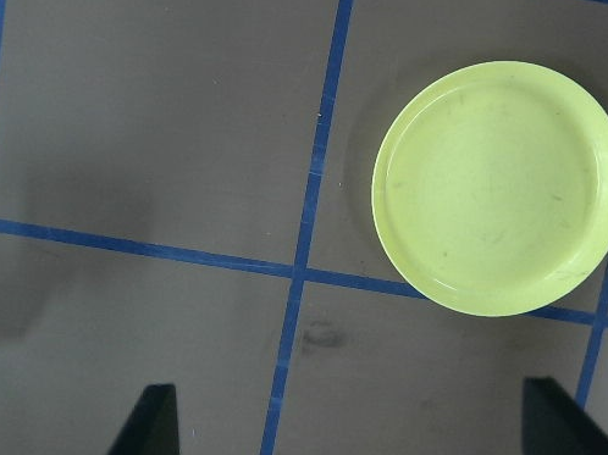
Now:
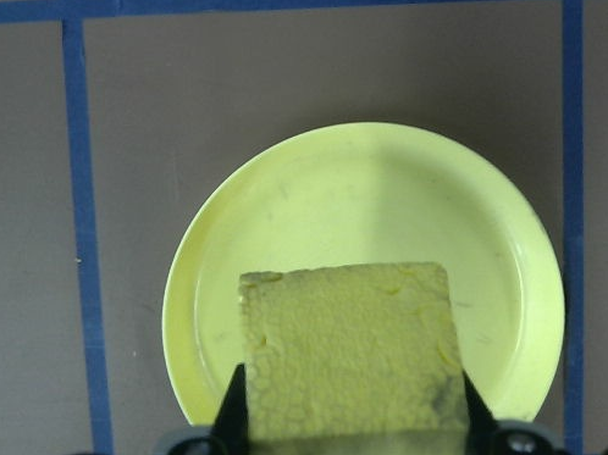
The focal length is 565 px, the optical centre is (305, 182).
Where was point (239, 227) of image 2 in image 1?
[429, 115]
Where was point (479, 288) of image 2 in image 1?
[569, 189]
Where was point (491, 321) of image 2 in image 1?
[571, 212]
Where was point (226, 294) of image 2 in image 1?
[409, 158]
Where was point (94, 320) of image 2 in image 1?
[319, 156]
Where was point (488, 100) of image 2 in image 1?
[603, 70]
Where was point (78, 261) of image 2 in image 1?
[319, 115]
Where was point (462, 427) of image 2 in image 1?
on the gripper
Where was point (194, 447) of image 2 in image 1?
on the gripper
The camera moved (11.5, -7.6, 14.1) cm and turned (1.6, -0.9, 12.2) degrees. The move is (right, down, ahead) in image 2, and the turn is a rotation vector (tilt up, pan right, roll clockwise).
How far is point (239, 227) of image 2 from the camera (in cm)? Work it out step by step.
Match in image 1: (429, 115)
Lens distortion: small
Corrected for the turn = (429, 115) rotated by (-1.6, 0.9, -12.2) degrees = (422, 105)
Disparity in x = 422 - 239 = 183 px
Pixels from centre = 422 - 305 = 117 px
Depth = (focal length * move right - pixels from centre * move ahead) / disparity = (565 * 11.5 - 117 * 14.1) / 183 = (6497.5 - 1649.7) / 183 = 4847.8 / 183 = 26.5 cm
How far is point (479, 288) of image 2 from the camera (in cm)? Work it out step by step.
Match in image 1: (569, 189)
Lens distortion: small
Corrected for the turn = (569, 189) rotated by (-1.6, 0.9, -12.2) degrees = (577, 147)
Disparity in y = 147 - 288 = -141 px
Pixels from centre = 147 - 182 = -35 px
Depth = (focal length * move down - pixels from centre * move ahead) / disparity = (565 * (-7.6) - (-35) * 14.1) / (-141) = (-4294 - (-493.5)) / (-141) = -3800.5 / (-141) = 27.0 cm
